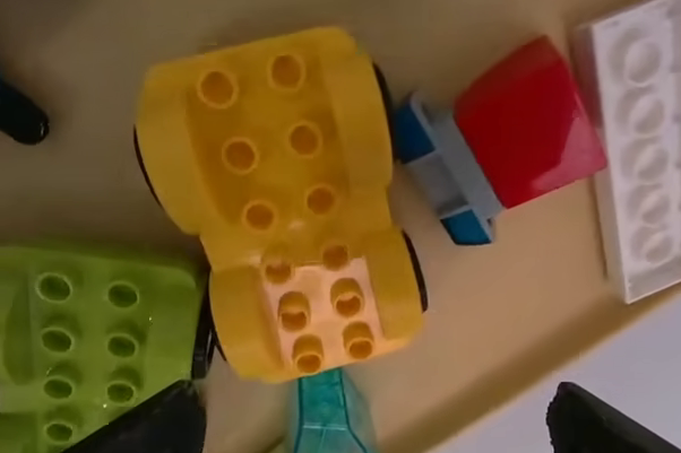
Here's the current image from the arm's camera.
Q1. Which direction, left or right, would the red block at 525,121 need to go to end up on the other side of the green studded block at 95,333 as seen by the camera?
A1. Left.

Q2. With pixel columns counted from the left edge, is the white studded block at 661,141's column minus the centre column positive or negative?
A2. Positive.

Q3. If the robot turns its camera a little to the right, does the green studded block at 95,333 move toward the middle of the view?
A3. No.

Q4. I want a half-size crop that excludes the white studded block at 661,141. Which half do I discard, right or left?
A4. Right.

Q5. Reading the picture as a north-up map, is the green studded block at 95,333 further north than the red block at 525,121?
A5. No.

